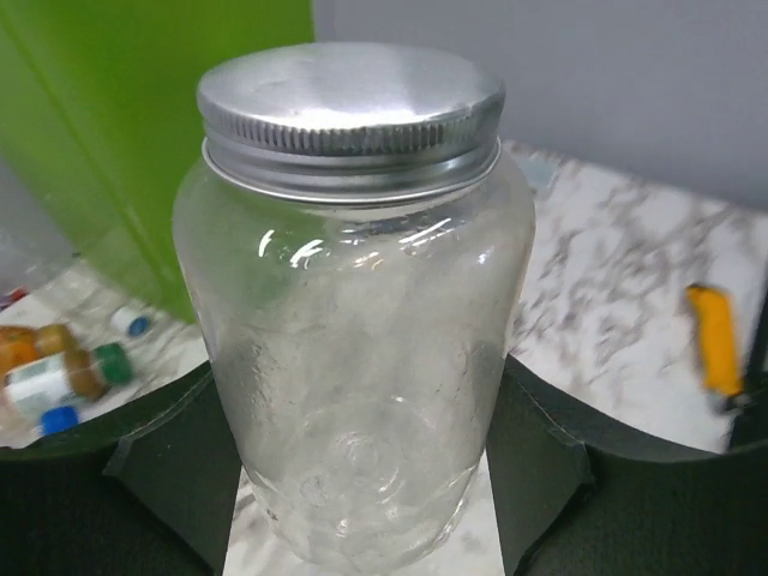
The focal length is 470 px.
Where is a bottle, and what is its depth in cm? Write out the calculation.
Position in the image: (73, 377)
Edge pixels: (55, 354), (72, 404)
Apparent size = √((72 − 55)² + (404 − 354)²) = 53 px
Real size ≈ 4.8 cm
Distance from the camera = focal length × real size ÷ apparent size = 470 × 4.8 ÷ 53 = 42.6 cm
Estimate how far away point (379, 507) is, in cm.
9.6
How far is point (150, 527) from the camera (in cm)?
8.0
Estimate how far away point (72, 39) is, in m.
0.273
